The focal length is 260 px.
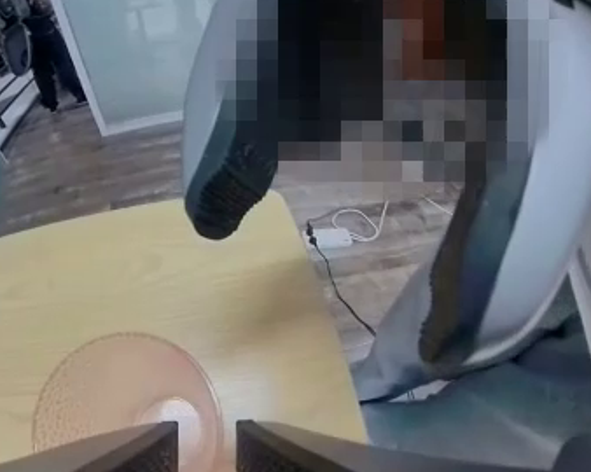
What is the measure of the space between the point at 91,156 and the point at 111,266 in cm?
178.4

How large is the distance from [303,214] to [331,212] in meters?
0.154

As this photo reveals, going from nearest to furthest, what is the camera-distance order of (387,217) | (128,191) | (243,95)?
(243,95) < (128,191) < (387,217)

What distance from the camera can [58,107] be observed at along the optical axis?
6.221 ft

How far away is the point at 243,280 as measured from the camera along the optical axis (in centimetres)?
22.6

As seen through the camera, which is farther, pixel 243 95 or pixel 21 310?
pixel 21 310

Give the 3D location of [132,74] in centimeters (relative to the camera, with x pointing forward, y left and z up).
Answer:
(142.5, 94.7, 112.2)

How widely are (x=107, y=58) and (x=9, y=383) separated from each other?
1940 millimetres

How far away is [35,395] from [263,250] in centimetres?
23.9

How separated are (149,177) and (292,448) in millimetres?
1582

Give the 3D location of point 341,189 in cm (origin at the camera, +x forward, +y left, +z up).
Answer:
(157.9, -26.2, 26.0)

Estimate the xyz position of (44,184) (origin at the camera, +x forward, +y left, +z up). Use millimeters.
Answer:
(1206, 1533, 434)

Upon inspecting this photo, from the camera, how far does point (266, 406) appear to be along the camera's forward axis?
16.1cm

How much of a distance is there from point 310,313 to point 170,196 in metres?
1.284

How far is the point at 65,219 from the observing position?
3.516 feet

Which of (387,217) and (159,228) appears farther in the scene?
(387,217)

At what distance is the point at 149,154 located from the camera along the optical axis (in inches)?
59.04

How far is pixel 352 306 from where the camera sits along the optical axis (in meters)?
1.109

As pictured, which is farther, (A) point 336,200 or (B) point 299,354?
(A) point 336,200

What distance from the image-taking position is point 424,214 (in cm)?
162.2

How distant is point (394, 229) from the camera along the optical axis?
146.6 cm

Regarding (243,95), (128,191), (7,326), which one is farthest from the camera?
(128,191)

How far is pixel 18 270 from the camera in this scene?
0.171m
